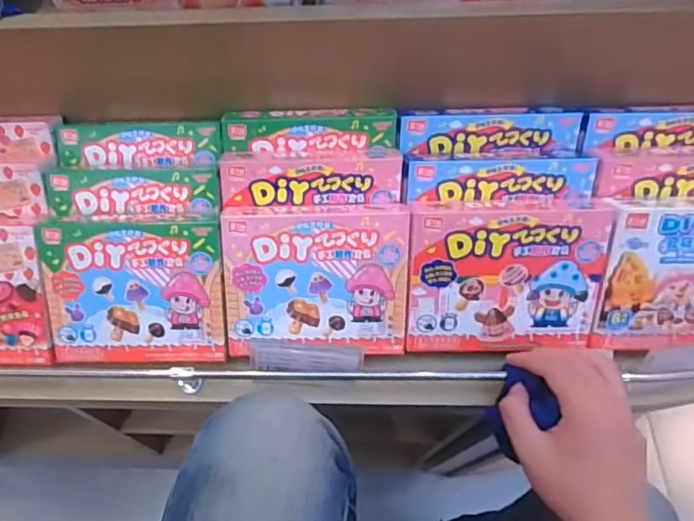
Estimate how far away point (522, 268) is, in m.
0.447
